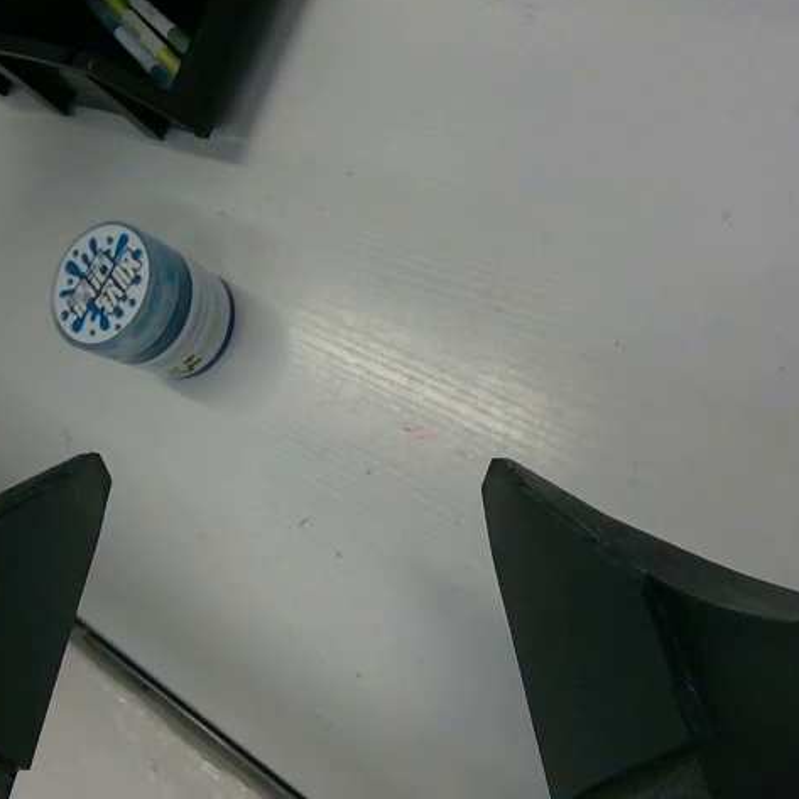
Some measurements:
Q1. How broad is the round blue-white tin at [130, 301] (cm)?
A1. About 5.8cm

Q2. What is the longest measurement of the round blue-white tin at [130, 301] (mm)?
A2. About 90mm

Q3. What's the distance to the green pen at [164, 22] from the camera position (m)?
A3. About 0.404m

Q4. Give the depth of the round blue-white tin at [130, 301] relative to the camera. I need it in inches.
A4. About 11.8in

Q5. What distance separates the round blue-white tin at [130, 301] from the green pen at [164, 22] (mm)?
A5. About 213mm

